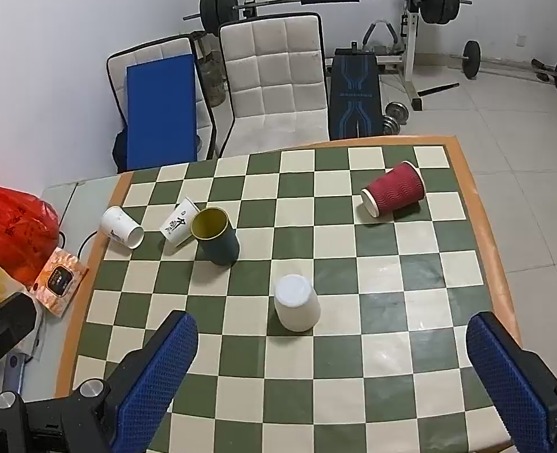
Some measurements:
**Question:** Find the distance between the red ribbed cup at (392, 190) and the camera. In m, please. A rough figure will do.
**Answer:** I'd say 0.65 m.

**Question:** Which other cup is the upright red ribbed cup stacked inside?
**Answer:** None; it's lying on its side, alone.

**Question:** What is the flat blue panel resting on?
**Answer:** The flat blue panel is resting on a white padded chair behind the table.

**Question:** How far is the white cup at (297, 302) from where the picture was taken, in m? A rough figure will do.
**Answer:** 0.54 m or so.

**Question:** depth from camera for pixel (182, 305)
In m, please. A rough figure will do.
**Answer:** Somewhere near 0.67 m.

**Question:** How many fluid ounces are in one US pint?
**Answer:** One US pint contains 16 US fluid ounces.

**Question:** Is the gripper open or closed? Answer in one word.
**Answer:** Open

